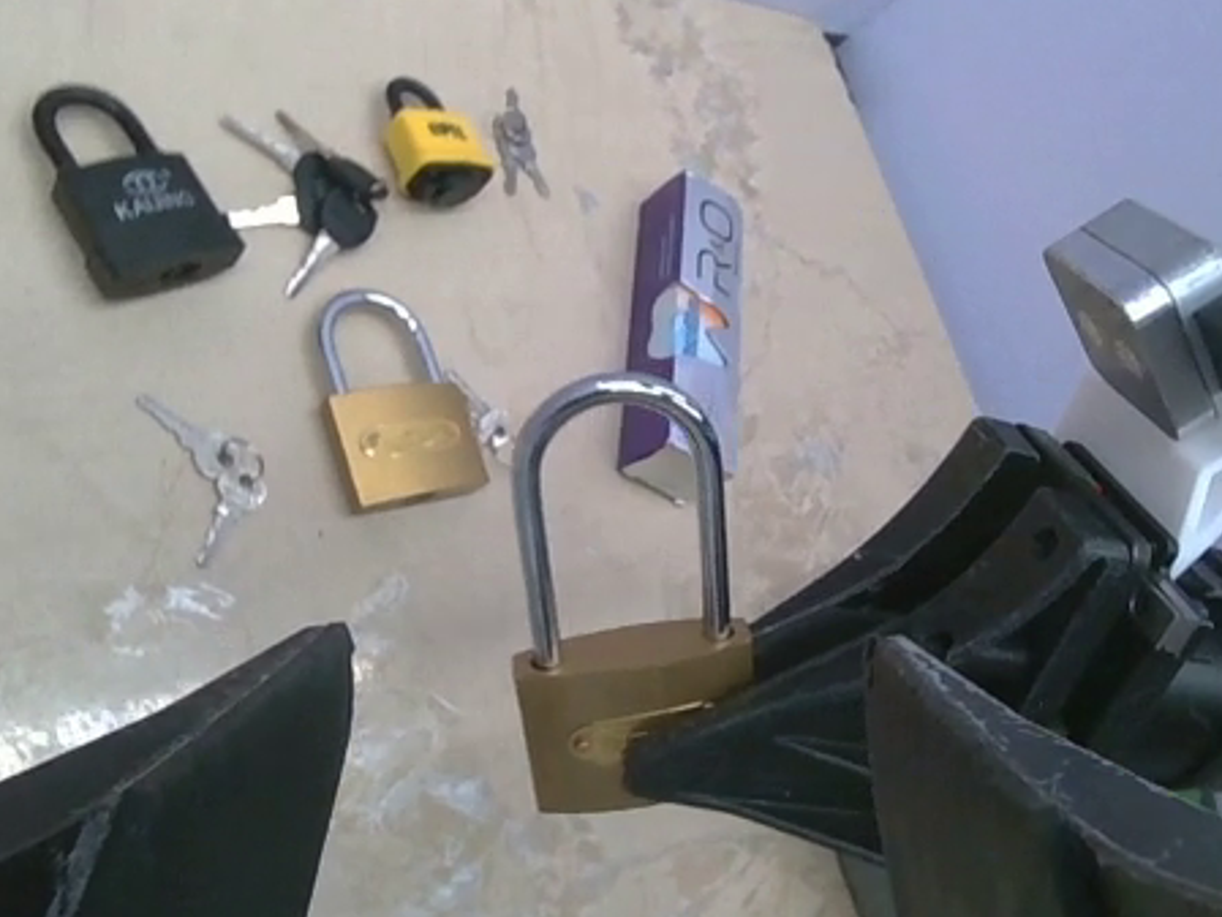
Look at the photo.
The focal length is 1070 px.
true length of the yellow padlock at column 442, row 159 (cm) ... 7
viewer distance to the black padlock at column 145, row 224 (cm) ... 40
foreground pick, the brass padlock at column 594, row 689 vs the yellow padlock at column 442, row 159 ... brass padlock
estimated width of the black padlock at column 145, row 224 (cm) ... 5
